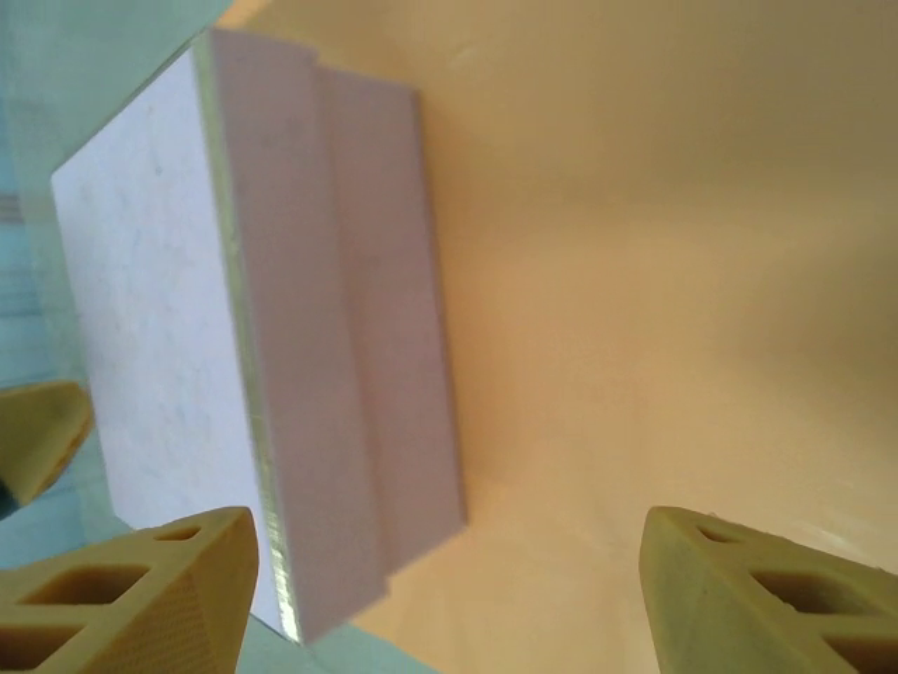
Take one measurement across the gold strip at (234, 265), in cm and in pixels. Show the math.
Actual size ≈ 14.5 cm
Endpoints: (199, 36), (291, 638)
Size in the image = sqrt((291 - 199)^2 + (638 - 36)^2) = 609 px
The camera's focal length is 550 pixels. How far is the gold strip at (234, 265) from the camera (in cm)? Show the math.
Distance = focal length * actual size / size in the image = 550 * 14.5 / 609 = 13.1 cm
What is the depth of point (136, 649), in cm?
6.2
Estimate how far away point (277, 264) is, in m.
0.134
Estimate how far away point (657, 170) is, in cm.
12.7
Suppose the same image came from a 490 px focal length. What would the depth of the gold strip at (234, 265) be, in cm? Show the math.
Distance = focal length * actual size / size in the image = 490 * 14.5 / 609 = 11.7 cm
